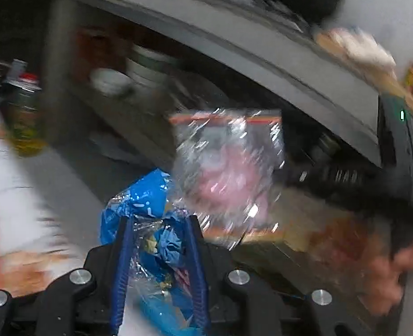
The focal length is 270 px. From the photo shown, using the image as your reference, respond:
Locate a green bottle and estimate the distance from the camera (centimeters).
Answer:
(25, 119), 87.4 centimeters

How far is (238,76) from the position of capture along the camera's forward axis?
904 millimetres

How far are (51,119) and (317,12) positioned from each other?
40.83 inches

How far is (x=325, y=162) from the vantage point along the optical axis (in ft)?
2.799

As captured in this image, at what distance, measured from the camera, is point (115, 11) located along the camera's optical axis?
62.7cm

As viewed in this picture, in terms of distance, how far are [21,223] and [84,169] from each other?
0.830 metres

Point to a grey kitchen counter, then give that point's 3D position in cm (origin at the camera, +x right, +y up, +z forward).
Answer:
[154, 3], at (-9.6, 35.0, 49.9)

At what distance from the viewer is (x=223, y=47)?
490 mm

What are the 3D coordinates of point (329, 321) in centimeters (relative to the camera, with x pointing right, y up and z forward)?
(3.6, -4.1, 6.1)

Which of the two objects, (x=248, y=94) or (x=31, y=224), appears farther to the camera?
(x=248, y=94)

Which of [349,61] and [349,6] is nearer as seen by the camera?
[349,61]

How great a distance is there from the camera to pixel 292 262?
0.589 metres

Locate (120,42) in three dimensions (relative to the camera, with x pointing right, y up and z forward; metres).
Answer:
(-0.332, 0.513, 0.986)

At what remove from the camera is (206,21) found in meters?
0.451

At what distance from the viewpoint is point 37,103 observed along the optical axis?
89.9 centimetres

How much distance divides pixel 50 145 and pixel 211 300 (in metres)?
1.219

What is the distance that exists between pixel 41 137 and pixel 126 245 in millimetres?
1144

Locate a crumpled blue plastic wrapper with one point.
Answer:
[151, 212]

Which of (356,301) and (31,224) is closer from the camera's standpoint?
(31,224)

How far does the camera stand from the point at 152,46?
913mm
